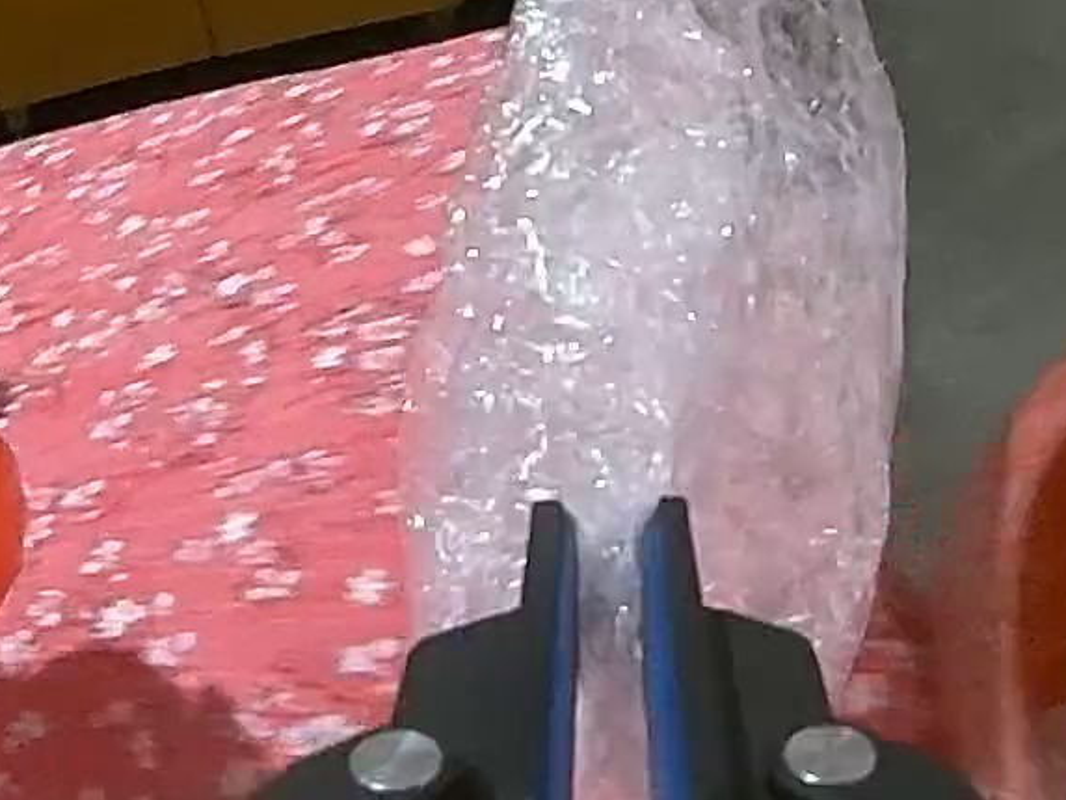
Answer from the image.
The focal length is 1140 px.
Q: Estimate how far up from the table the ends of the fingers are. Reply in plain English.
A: To bring its tips level with the table, the hand must descend 103 mm.
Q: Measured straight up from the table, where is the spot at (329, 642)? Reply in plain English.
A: Relative to the table, the height of the spot at (329, 642) is 0 mm.
